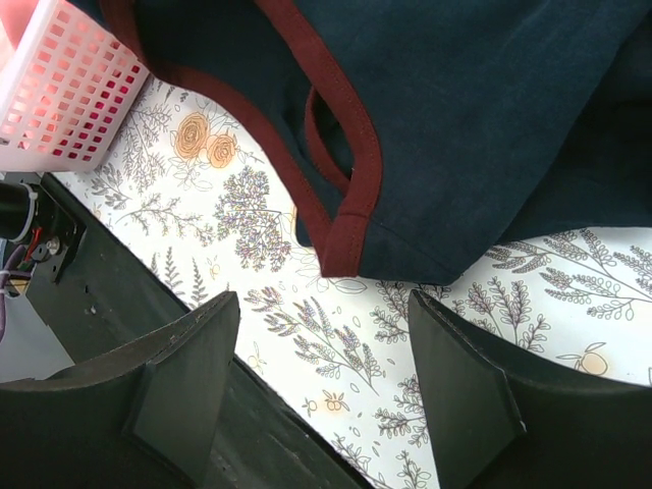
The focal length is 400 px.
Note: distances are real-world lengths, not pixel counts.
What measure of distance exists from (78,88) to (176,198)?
4.52 inches

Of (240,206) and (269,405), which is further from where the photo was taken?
(240,206)

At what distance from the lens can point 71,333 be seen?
1.255ft

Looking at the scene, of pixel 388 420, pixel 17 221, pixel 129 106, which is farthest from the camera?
pixel 17 221

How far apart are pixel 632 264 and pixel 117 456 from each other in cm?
19.5

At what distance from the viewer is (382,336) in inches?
8.70

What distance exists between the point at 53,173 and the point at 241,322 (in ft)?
1.069

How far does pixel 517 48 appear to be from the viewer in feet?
0.496

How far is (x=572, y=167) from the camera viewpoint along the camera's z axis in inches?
6.67

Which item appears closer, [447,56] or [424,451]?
[447,56]

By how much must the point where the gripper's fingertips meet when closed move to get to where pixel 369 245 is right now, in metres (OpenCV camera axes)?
(0.021, -0.021, 0.037)

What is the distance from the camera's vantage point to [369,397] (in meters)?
0.220

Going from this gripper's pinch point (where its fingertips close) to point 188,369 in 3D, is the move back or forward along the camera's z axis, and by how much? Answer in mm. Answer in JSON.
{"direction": "back", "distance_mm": 53}

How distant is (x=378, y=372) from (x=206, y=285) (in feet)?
0.480

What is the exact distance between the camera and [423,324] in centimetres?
12.7

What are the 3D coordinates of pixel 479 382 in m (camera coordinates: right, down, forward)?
(0.031, 0.027, 0.080)

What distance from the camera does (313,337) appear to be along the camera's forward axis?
244 millimetres

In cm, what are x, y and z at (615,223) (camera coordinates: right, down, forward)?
(11.4, -1.0, 15.6)

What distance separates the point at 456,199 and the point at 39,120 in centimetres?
32.2

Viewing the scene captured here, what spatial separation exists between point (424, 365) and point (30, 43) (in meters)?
0.315

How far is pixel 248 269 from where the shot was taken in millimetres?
277

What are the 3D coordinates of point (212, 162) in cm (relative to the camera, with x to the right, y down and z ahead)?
(-8.8, -6.7, 30.9)

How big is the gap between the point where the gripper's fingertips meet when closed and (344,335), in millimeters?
90

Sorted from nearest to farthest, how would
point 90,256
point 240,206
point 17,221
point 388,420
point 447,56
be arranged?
point 447,56 < point 388,420 < point 240,206 < point 90,256 < point 17,221

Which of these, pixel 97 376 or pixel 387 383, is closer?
pixel 97 376

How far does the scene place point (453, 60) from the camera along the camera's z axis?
0.558 ft

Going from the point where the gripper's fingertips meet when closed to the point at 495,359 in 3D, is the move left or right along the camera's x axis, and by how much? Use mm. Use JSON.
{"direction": "right", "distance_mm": 37}
